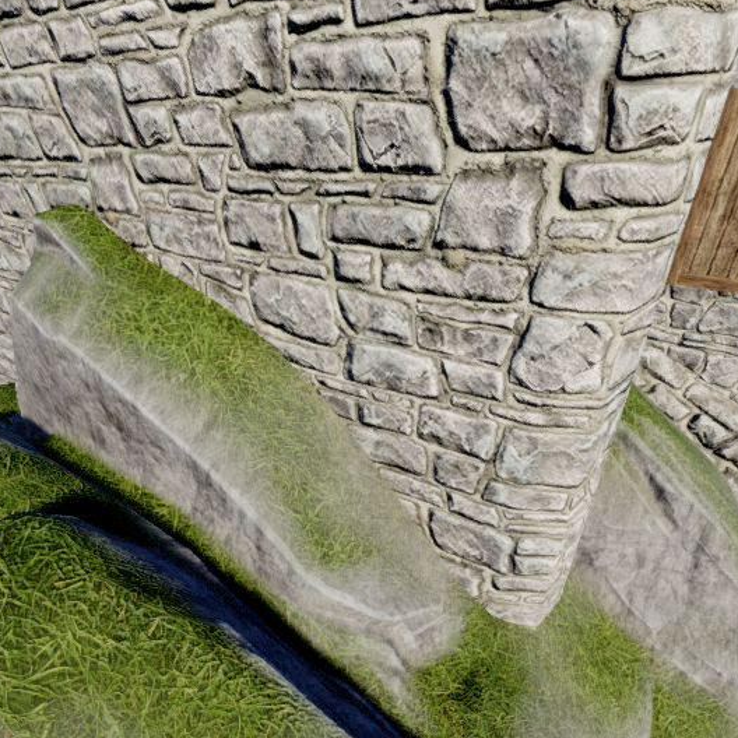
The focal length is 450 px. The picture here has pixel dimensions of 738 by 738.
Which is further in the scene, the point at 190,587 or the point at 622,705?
the point at 622,705

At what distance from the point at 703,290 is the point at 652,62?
483 centimetres

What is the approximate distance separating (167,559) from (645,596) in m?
5.11

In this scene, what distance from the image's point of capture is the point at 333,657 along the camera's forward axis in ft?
12.6

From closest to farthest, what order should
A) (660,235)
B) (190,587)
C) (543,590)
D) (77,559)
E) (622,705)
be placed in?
(660,235) → (77,559) → (190,587) → (543,590) → (622,705)

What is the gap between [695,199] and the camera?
5.26 meters

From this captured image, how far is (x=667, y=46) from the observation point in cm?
199

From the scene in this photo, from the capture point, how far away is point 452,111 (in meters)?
2.48

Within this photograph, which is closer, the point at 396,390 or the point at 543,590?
the point at 396,390

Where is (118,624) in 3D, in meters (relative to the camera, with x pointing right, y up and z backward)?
(-1.39, -1.43, -2.54)

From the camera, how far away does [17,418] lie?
635 centimetres

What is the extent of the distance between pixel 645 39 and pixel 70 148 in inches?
181

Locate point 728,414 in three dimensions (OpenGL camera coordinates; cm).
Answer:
(519, -66, -615)

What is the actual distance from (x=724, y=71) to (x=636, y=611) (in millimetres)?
5324

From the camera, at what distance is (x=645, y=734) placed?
4584 millimetres

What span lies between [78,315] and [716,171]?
22.8ft

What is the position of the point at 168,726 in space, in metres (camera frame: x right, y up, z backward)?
(-1.08, -1.94, -2.44)

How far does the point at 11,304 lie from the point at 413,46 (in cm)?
456

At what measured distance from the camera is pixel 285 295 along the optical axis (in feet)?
12.5

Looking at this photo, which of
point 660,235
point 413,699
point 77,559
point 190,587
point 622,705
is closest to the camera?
point 660,235

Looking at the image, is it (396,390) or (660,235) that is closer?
(660,235)

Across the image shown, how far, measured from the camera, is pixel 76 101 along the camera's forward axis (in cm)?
394

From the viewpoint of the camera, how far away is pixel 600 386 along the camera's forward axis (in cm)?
296
